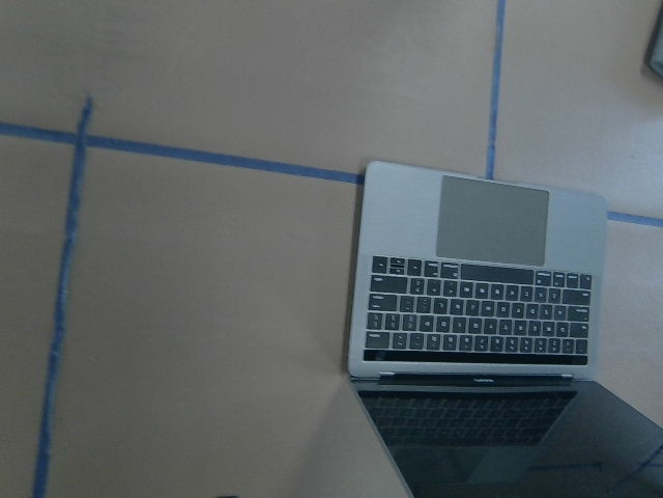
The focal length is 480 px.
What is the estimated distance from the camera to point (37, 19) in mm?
397

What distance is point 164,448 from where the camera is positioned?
423 mm

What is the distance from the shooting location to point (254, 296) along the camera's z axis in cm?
44.8

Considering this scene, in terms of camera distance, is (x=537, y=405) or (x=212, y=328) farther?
(x=537, y=405)

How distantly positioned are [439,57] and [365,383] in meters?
0.34

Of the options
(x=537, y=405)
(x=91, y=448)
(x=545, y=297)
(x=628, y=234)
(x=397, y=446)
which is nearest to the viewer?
(x=397, y=446)

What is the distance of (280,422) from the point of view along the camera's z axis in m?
0.45

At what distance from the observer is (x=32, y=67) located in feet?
1.30

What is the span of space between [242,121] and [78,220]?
6.56 inches

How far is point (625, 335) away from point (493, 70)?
13.92 inches

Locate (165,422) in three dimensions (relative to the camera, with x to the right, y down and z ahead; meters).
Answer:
(-0.147, 0.150, 0.424)

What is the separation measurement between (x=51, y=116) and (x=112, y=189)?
7.5cm

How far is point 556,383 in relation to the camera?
53.7 cm

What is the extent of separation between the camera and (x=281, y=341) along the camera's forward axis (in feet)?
1.50

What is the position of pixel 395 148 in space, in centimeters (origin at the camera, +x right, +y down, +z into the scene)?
(6.5, -10.5, 49.3)

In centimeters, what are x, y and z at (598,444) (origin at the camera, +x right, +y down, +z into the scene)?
(23.8, 17.2, 42.9)

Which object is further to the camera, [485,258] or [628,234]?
[628,234]

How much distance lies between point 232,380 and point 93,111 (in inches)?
10.39

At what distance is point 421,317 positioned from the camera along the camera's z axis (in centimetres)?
49.0

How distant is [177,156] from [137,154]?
0.110ft

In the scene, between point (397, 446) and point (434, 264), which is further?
point (434, 264)

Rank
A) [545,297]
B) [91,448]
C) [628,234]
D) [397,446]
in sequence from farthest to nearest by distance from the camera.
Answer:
[628,234] → [545,297] → [91,448] → [397,446]

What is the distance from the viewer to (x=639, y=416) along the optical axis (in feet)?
1.61
